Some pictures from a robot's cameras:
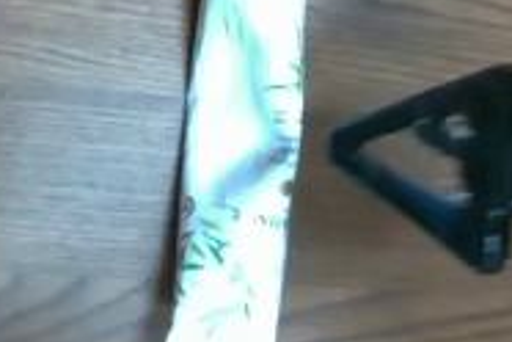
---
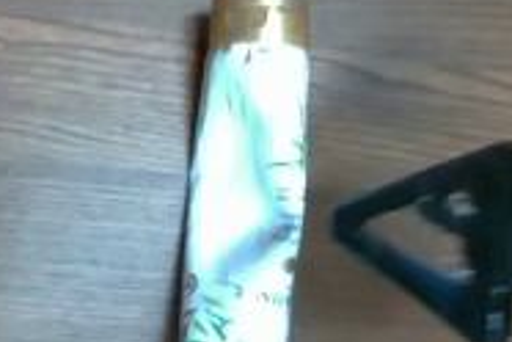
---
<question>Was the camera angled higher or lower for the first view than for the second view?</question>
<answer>lower</answer>
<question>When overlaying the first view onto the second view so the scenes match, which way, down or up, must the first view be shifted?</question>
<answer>down</answer>
